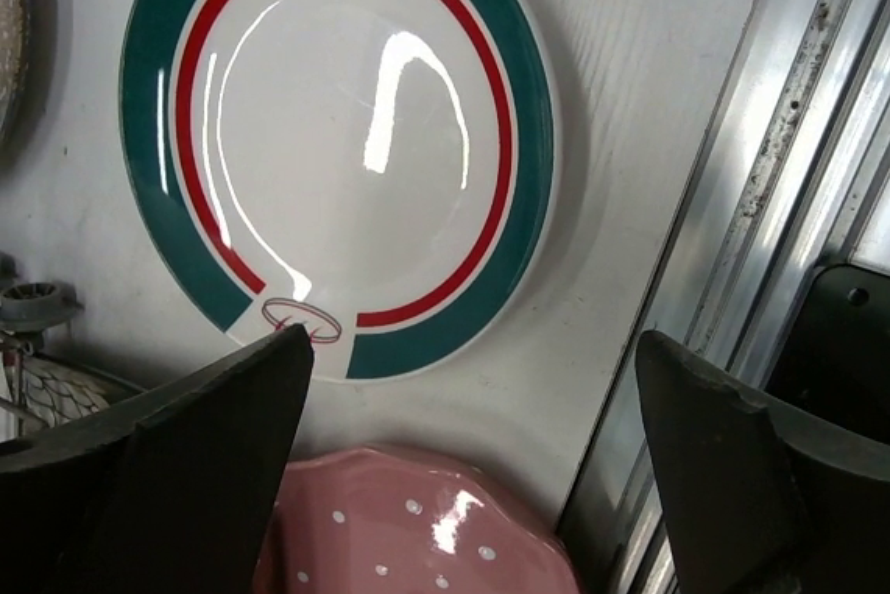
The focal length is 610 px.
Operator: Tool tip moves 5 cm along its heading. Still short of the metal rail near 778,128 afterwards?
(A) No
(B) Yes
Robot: (B)
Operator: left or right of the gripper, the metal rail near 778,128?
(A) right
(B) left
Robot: (A)
